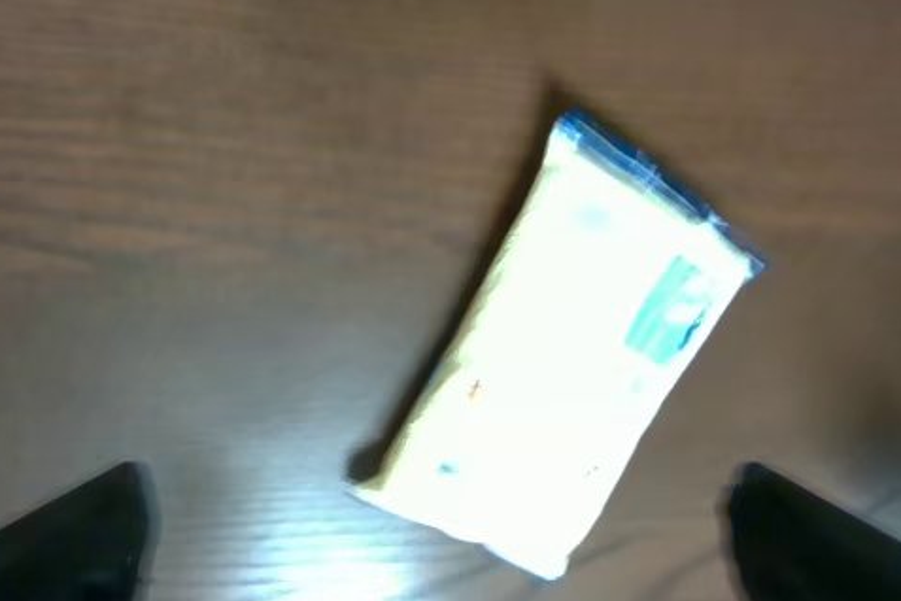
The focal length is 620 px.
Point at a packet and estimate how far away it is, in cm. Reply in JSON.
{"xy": [620, 271], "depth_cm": 30.7}
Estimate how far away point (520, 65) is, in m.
0.322
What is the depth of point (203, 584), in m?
0.322
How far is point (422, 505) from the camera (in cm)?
31.6
